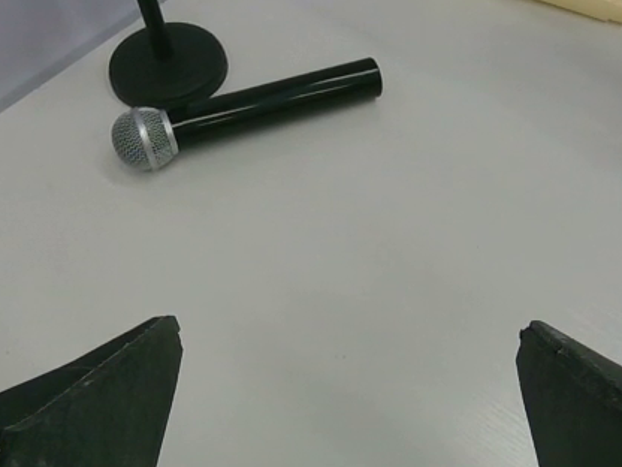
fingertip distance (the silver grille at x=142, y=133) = 36.0 centimeters
